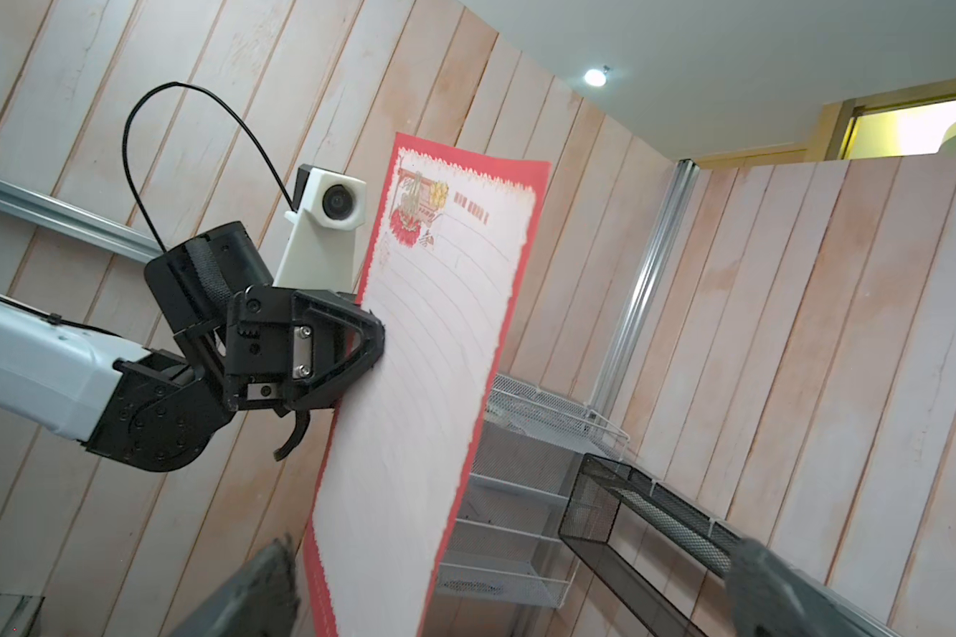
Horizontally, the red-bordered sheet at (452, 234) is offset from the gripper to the left.
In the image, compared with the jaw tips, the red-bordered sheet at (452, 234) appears higher.
